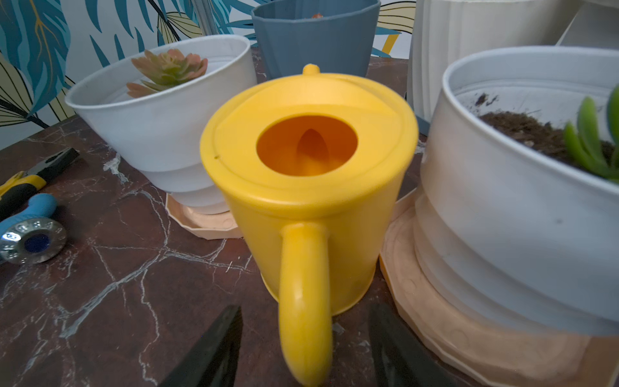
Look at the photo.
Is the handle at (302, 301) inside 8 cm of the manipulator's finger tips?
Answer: Yes
